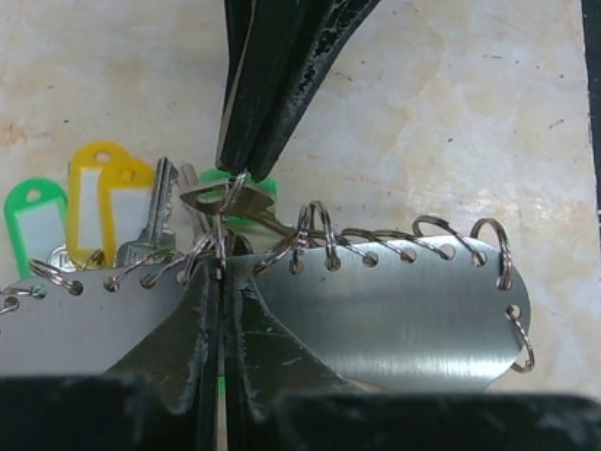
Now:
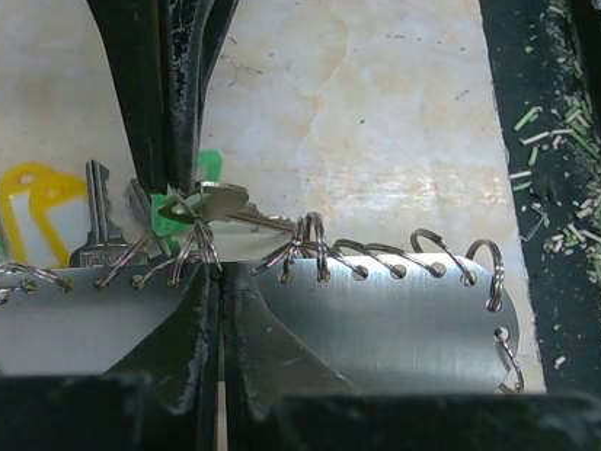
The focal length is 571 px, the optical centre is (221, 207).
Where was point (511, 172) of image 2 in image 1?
[599, 208]
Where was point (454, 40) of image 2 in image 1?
[553, 66]
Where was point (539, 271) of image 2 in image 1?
out of view
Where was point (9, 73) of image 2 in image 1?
[98, 53]
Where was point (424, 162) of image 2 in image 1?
[510, 188]
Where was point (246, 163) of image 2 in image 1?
[328, 169]
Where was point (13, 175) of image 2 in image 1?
[90, 151]
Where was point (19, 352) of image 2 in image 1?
[98, 333]
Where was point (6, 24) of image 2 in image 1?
[99, 3]
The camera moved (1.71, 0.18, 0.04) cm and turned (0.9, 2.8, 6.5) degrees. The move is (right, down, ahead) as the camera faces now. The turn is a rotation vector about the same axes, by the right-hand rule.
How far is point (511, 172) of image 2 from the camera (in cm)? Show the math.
Match in image 1: (599, 208)
Lens distortion: small
Without the rotation = (599, 208) rotated by (-0.9, -2.8, -6.5) degrees = (558, 177)
Disparity in x = 558 - 511 = 47 px
Pixels from centre = 558 - 221 = 337 px
Depth = (focal length * move right - pixels from centre * move ahead) / disparity = (571 * 1.71 - 337 * 0.04) / 47 = (976.41 - 13.48) / 47 = 962.93 / 47 = 20.5 cm
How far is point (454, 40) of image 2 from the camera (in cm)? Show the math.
Match in image 1: (553, 66)
Lens distortion: small
Without the rotation = (553, 66) rotated by (-0.9, -2.8, -6.5) degrees = (499, 45)
Disparity in x = 499 - 454 = 45 px
Pixels from centre = 499 - 221 = 278 px
Depth = (focal length * move right - pixels from centre * move ahead) / disparity = (571 * 1.71 - 278 * 0.04) / 45 = (976.41 - 11.12) / 45 = 965.29 / 45 = 21.5 cm
